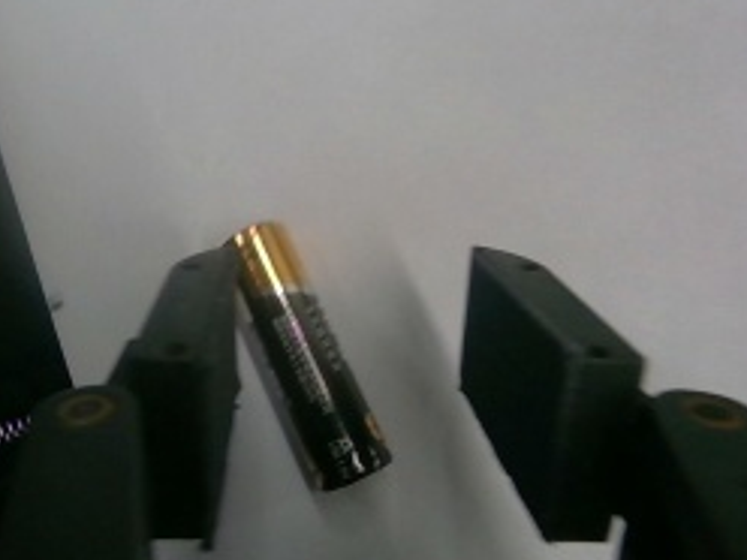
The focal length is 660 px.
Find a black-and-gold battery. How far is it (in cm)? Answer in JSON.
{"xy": [329, 423], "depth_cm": 11.7}
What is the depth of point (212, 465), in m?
0.08
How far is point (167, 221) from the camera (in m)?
0.14
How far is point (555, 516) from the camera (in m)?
0.07
